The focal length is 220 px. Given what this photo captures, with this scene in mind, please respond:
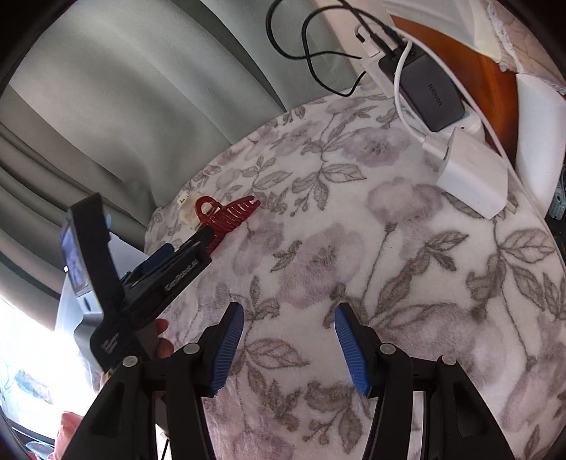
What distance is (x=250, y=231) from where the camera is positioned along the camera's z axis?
238 mm

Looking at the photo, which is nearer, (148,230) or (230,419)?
(230,419)

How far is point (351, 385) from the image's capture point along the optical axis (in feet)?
0.377

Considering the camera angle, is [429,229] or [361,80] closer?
[429,229]

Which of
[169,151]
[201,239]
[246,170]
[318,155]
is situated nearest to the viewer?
[201,239]

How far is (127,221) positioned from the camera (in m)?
0.472

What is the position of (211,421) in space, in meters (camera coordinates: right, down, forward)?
(-0.075, 0.172, 0.158)

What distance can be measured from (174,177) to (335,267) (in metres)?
0.408

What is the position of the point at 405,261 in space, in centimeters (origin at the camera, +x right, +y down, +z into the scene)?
(8.0, 0.8, 13.1)

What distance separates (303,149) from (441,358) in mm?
255

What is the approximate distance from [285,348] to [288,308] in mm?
32

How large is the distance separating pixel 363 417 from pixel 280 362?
76 millimetres

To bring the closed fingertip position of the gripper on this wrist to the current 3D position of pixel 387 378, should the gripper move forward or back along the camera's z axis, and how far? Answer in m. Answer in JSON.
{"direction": "back", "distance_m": 0.071}

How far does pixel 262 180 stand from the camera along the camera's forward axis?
10.65 inches

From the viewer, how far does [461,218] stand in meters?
0.115

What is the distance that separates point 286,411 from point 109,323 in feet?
0.435

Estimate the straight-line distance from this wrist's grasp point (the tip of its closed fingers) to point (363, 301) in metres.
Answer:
0.051

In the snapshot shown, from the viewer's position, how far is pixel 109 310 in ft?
0.285

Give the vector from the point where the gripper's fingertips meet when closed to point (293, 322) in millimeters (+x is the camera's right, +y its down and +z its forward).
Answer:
(4, 20, 31)

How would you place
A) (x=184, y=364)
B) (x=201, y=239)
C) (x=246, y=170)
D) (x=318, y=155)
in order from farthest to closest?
(x=246, y=170)
(x=318, y=155)
(x=201, y=239)
(x=184, y=364)

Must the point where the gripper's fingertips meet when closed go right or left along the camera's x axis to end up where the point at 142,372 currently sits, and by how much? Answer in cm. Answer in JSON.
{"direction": "left", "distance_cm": 5.6}

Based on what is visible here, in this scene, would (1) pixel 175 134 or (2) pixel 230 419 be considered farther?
(1) pixel 175 134

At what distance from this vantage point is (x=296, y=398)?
13.0 cm

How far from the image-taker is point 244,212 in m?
0.245

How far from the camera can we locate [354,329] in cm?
8.8

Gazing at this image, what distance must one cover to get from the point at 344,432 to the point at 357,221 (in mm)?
156

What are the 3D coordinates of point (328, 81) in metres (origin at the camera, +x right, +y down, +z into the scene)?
(0.065, -0.258, 0.259)
